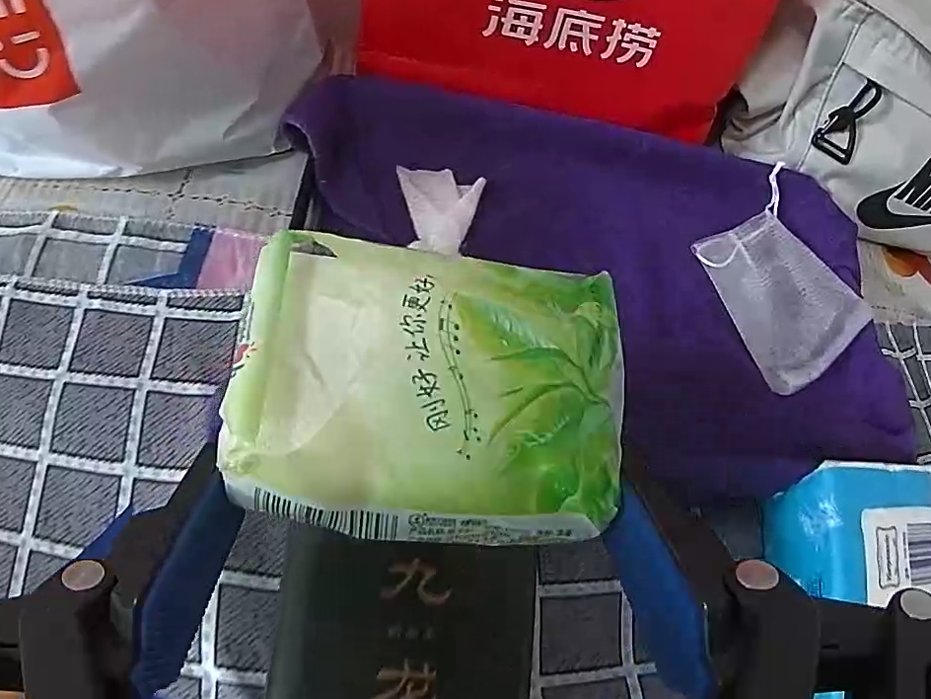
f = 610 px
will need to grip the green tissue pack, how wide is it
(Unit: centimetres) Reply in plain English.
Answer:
To grasp the green tissue pack, the gripper must open about 7.0 centimetres.
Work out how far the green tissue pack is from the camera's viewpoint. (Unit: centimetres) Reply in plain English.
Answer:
The camera's distance to the green tissue pack comes out to 10.1 centimetres.
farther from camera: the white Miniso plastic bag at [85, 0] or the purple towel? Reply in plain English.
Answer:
Of the white Miniso plastic bag at [85, 0] and the purple towel, the one sitting further away is the purple towel.
